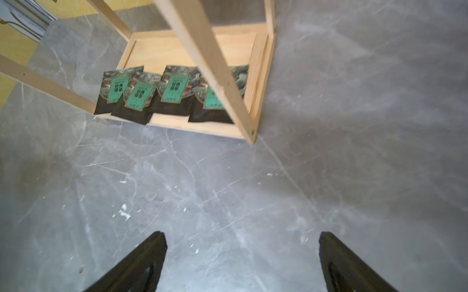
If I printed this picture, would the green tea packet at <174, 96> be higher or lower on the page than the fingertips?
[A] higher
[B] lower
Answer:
A
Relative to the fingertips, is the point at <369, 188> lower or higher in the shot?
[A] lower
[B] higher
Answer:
B
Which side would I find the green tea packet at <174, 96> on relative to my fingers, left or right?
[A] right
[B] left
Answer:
B
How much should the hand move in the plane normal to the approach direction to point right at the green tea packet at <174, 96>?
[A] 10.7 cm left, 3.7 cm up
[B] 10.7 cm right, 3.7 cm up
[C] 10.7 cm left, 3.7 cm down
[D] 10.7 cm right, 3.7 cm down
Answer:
A
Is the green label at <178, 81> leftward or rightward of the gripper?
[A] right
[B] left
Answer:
B
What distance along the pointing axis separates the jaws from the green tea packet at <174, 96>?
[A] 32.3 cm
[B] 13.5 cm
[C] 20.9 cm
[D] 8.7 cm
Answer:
C
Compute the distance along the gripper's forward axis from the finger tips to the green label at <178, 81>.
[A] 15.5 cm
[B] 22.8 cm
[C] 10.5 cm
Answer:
B
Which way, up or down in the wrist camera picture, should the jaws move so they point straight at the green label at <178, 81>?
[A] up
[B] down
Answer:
A
